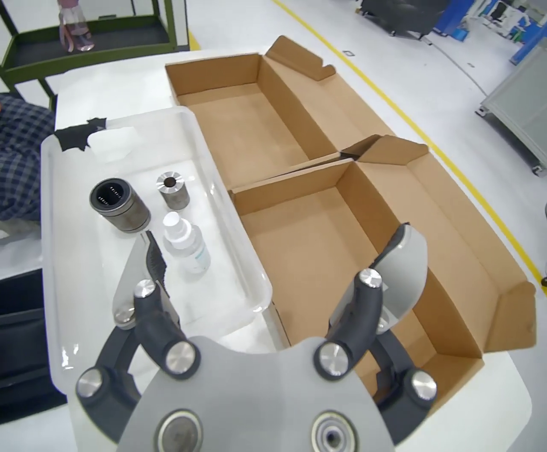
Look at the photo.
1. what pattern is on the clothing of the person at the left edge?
dark plaid / checks
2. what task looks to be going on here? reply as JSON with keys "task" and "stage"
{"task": "probably moving items from the plastic bin into the cardboard boxes", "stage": "gripper open and empty, boxes still empty"}
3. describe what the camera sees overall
A two-fingered gripper is over a white table holding a pale plastic bin and two open cardboard boxes. The bin contains two metal cylindrical parts and a small white-capped bottle. Behind the table are a green-framed cart and a light floor with a yellow line.
4. Which has the larger distance to the camera, the bottle at column 188, row 244 or the surface at column 156, row 98?
surface at column 156, row 98
